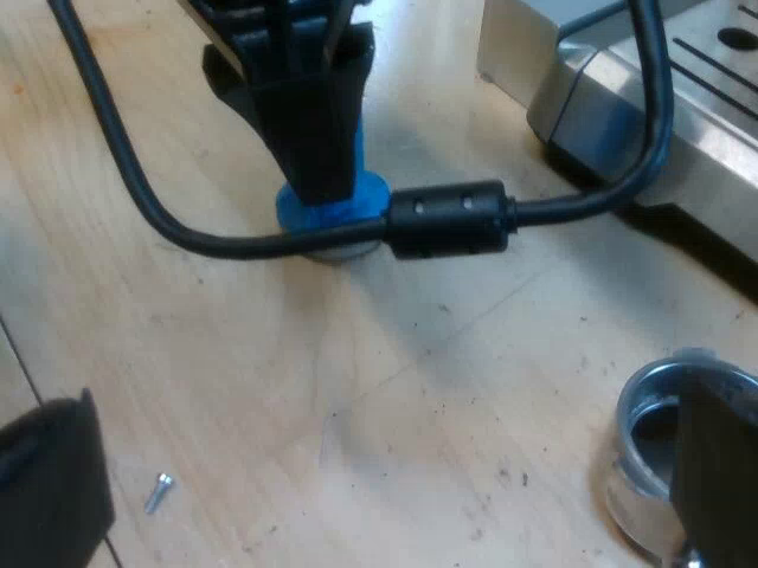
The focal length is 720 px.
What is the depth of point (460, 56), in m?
0.407
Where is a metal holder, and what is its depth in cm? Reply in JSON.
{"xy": [646, 439], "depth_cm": 24.6}
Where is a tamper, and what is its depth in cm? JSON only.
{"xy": [361, 198], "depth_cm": 30.4}
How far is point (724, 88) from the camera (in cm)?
29.6
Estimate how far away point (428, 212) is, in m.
0.197
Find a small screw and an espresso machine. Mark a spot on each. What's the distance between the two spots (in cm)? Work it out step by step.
Small screw: at (159, 491), depth ≈ 24.6 cm
Espresso machine: at (704, 133), depth ≈ 28.3 cm
Offset across the image ≈ 23.8 cm
Depth offset = 28.3 - 24.6 = 3.7 cm
Distance = √(offset across the image² + depth offset²) = √(23.8² + 3.7²) = 24.1 cm
